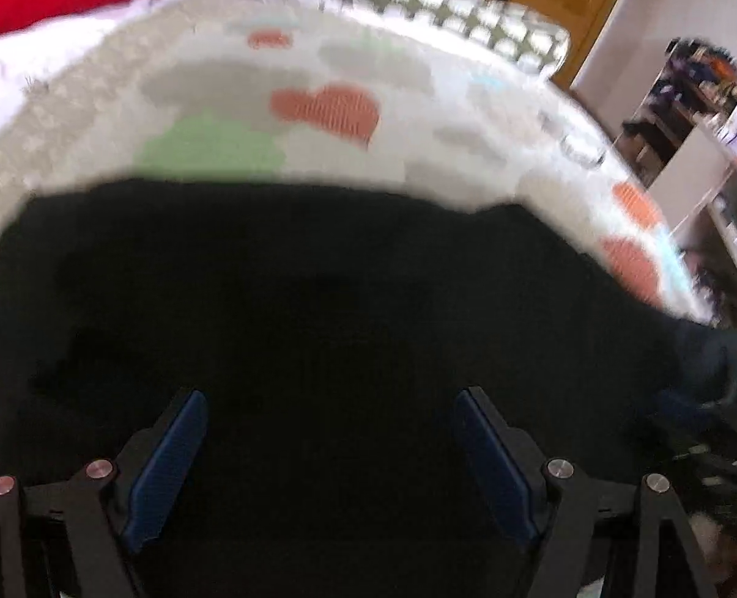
- pixel 89,61 distance from lens: 23 cm
- closer one (pixel 637,298, pixel 357,556): Pixel 357,556
- pixel 369,586 z-depth: 10 cm
- pixel 407,413 z-depth: 14 cm
